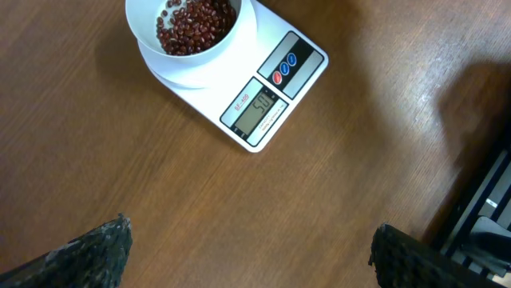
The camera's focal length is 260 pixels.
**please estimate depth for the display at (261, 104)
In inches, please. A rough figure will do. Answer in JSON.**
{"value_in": 12}

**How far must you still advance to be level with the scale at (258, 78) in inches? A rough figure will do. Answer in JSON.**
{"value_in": 10}

